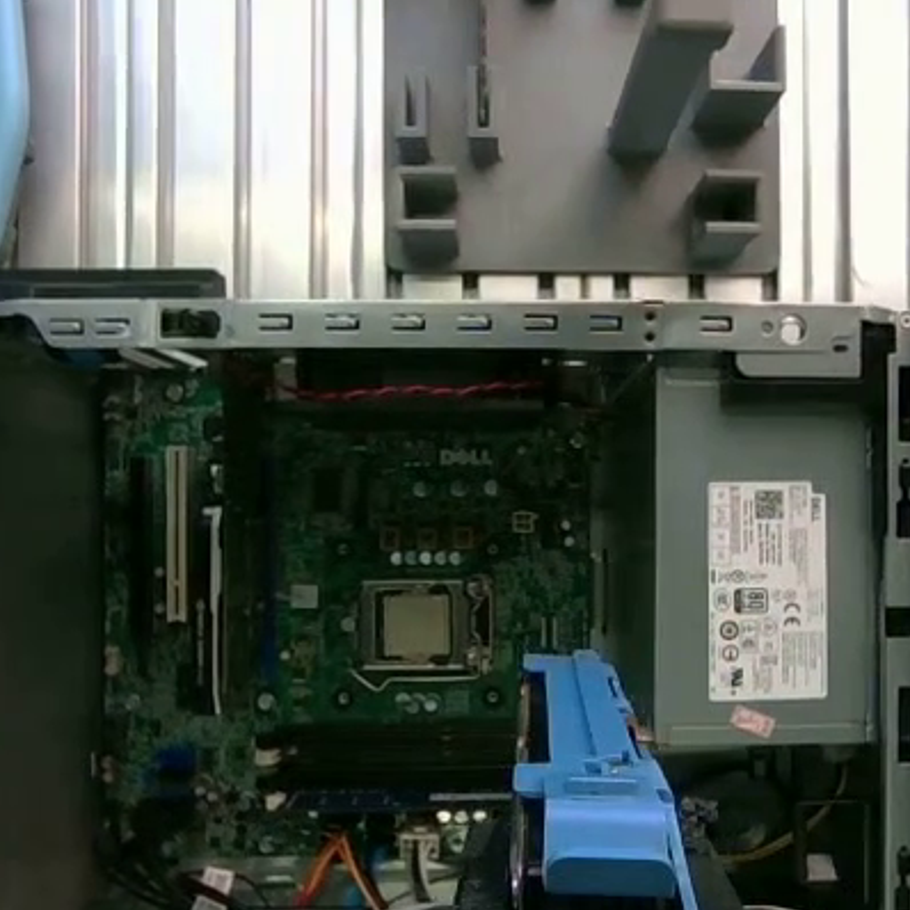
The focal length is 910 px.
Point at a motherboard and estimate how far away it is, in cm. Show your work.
Location: (334, 572)
Endpoints: (107, 614), (591, 617)
Apparent span = sqrt((591 - 107)**2 + (617 - 614)**2) = 484 px
Physical span ~ 24.3 cm
Distance = focal length * physical span / apparent span = 910 * 24.3 / 484 = 45.7 cm
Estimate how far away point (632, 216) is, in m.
0.471
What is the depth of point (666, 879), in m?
0.121
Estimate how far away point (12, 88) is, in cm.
42.4
